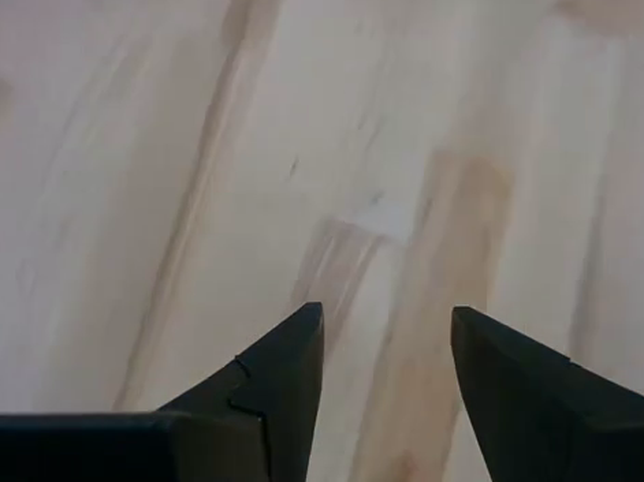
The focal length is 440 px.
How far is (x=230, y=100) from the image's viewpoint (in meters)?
0.204

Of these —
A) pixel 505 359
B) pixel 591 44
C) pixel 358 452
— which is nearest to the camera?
pixel 505 359

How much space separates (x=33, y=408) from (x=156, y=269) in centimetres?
7.1

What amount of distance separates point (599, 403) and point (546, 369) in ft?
0.037

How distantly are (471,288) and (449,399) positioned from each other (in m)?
0.051

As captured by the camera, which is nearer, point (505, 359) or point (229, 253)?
point (505, 359)

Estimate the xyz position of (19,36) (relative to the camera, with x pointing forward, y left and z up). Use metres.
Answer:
(0.200, 0.131, 0.089)

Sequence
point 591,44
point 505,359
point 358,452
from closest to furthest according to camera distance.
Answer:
point 505,359 → point 358,452 → point 591,44

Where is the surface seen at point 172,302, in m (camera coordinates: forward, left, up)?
(0.190, 0.063, -0.026)

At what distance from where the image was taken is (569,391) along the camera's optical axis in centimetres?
6.2

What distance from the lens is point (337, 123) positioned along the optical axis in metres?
0.207

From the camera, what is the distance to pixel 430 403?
7.59 inches

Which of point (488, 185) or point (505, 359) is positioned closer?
point (505, 359)

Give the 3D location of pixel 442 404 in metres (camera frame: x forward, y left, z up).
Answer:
(0.193, -0.054, -0.073)

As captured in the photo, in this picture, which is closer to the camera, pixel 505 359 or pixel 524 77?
pixel 505 359

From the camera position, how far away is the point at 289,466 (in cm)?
7.3

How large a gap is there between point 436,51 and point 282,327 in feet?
0.587

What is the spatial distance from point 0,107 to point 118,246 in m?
0.078

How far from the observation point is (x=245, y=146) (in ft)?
0.662

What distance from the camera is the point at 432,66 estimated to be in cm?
21.5

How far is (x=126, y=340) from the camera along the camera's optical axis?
0.187 meters

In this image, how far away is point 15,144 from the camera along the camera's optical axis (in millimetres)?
194

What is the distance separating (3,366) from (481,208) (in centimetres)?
21.5
